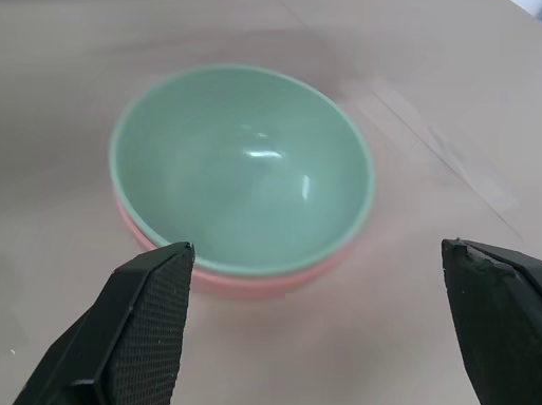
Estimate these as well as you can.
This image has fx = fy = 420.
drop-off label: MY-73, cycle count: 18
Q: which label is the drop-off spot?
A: MY-73
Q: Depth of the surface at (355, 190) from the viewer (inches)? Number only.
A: 9.8
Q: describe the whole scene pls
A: Two nested bowls, a mint green one inside a pink one, sit on a pale, pinkish-beige surface. Black gripper fingers come in at the lower left and right, and nothing is held between them. The view is a bit blurry, and a faint line runs across the surface on the right.
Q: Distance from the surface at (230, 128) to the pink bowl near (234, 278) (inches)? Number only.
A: 4.4
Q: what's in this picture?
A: A pale green bowl stacked in a pink one on a light surface, with two black gripper fingers at the bottom edge.
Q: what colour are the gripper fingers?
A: Black
